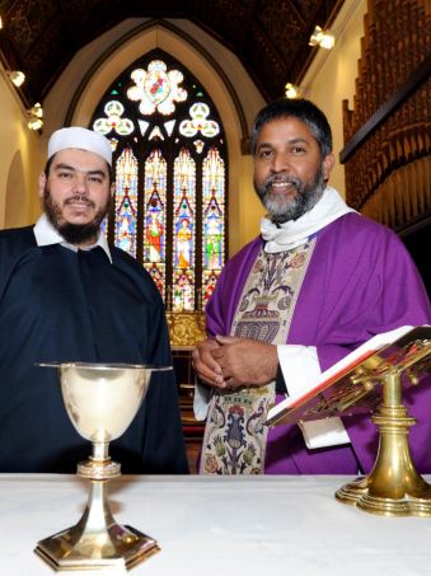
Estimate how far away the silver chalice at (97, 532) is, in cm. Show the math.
Edges: (103, 363), (99, 571)
Actual span ≈ 31.9 cm
Apparent span = √((103 − 99)² + (571 − 363)²) = 208 px
Focal length ≈ 560 px
Distance from the camera = focal length × actual span ÷ apparent span = 560 × 31.9 ÷ 208 = 85.9 cm
